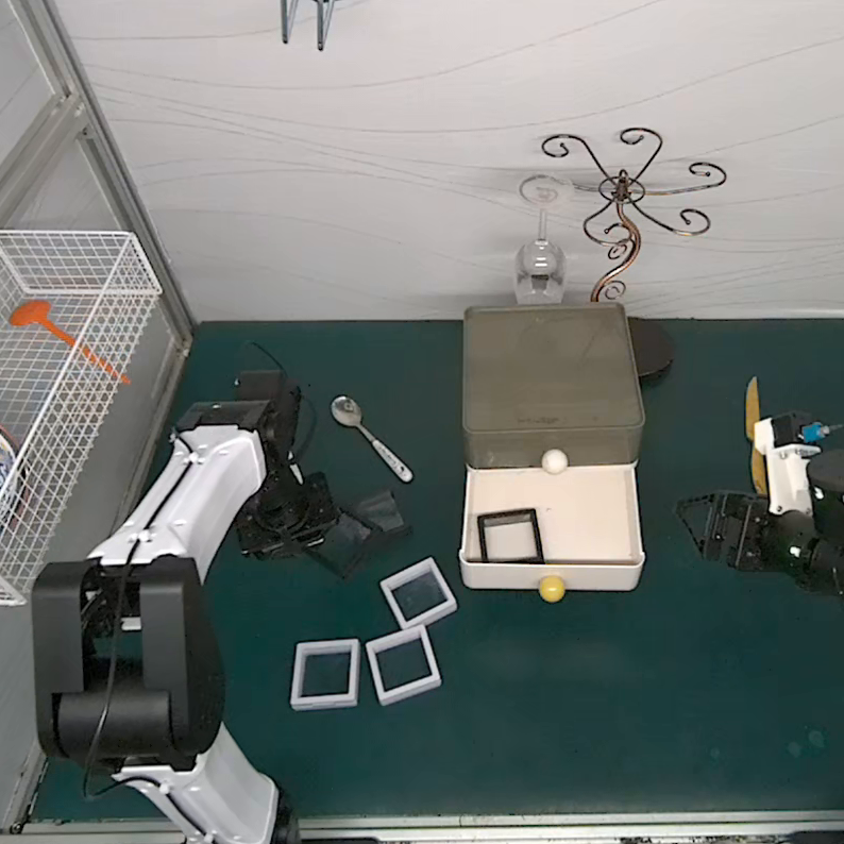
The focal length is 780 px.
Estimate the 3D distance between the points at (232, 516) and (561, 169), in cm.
59.9
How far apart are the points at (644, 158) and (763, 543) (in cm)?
52.0
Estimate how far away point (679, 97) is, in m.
0.978
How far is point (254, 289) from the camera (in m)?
1.208
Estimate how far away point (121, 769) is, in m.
0.501
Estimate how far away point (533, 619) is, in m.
0.922
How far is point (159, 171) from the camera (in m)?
1.045
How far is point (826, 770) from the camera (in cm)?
83.4
